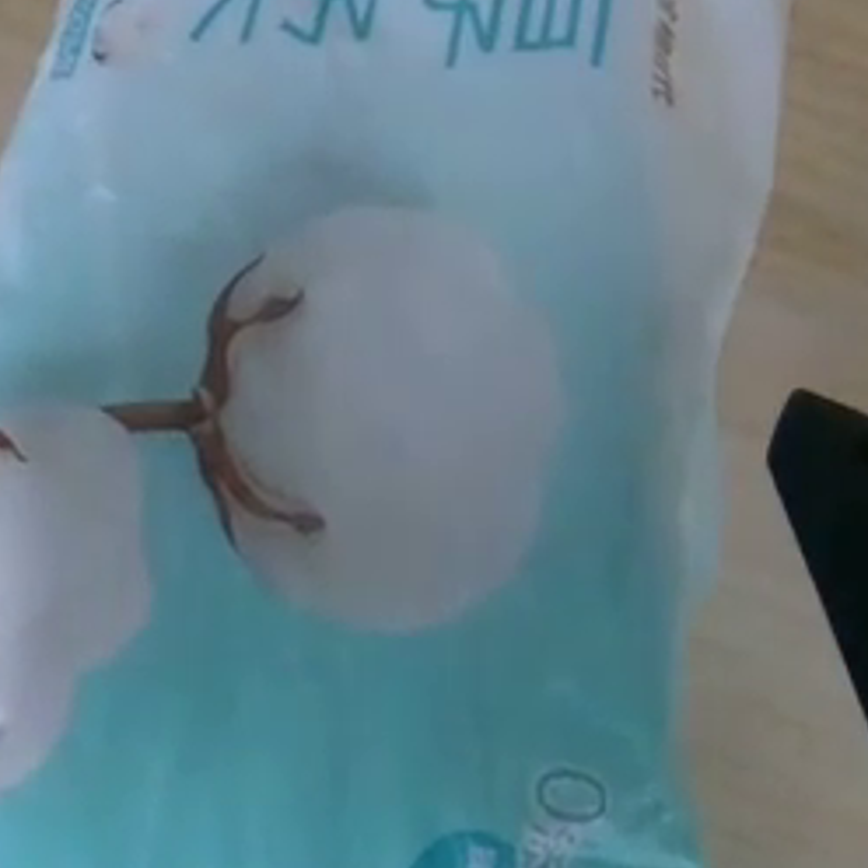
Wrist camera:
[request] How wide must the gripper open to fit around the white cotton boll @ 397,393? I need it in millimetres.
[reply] approximately 39 mm
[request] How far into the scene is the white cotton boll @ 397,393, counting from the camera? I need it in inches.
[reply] approximately 5.3 in
